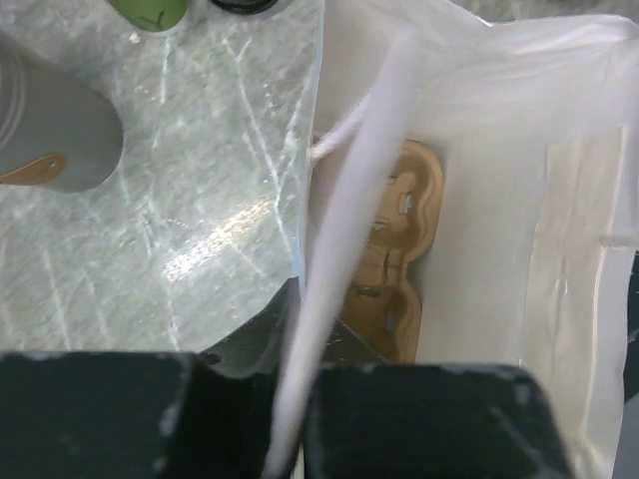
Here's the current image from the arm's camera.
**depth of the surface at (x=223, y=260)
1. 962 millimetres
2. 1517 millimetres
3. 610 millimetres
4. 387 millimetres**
4.

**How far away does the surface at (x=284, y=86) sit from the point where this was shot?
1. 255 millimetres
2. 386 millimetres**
2.

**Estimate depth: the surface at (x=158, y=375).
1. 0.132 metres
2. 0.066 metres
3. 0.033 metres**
3.

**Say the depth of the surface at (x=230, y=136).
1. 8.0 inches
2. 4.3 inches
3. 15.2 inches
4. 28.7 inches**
3.

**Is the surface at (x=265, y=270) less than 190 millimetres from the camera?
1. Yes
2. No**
2.

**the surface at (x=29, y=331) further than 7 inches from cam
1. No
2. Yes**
2.

